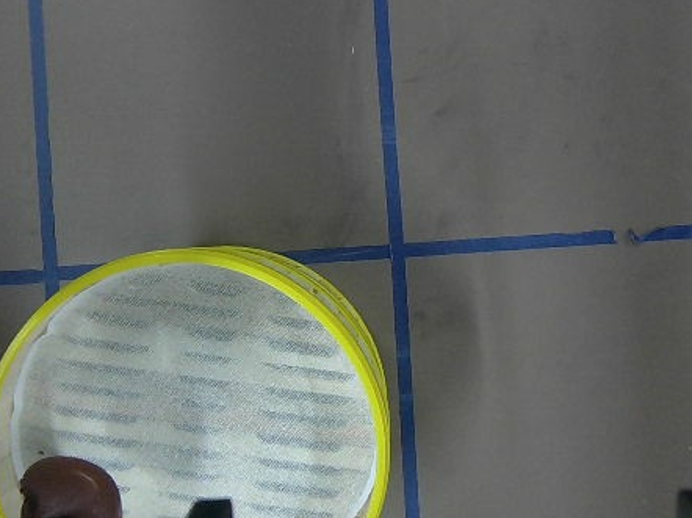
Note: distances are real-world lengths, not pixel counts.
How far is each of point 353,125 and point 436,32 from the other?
89 millimetres

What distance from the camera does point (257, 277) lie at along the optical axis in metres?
0.396

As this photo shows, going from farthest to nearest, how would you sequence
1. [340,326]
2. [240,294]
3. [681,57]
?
[681,57]
[240,294]
[340,326]

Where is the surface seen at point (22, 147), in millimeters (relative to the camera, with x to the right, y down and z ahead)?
(-228, -79, 529)

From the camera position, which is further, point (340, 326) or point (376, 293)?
point (376, 293)

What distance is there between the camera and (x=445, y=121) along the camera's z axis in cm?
50.8

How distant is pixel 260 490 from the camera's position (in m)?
0.438

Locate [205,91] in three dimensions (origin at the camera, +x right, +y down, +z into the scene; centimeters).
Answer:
(-9.9, -11.9, 51.9)

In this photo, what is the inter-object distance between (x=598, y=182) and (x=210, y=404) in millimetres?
302

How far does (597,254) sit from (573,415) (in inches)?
4.59

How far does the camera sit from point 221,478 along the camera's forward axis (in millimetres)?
441

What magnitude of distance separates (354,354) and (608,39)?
0.295m

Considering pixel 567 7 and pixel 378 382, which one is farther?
pixel 567 7

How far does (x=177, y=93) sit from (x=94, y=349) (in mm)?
191

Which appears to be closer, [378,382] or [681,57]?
[378,382]

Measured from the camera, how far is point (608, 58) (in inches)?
19.64

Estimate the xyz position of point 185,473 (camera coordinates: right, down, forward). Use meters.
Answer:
(-0.095, 0.127, 0.442)

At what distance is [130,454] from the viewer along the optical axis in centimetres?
44.2

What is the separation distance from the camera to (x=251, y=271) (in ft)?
1.299

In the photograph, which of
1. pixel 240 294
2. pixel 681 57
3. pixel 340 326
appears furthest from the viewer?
pixel 681 57

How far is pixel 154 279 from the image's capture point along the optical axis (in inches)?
17.00

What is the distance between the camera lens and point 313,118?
20.25 inches

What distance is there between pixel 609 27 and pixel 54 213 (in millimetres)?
416
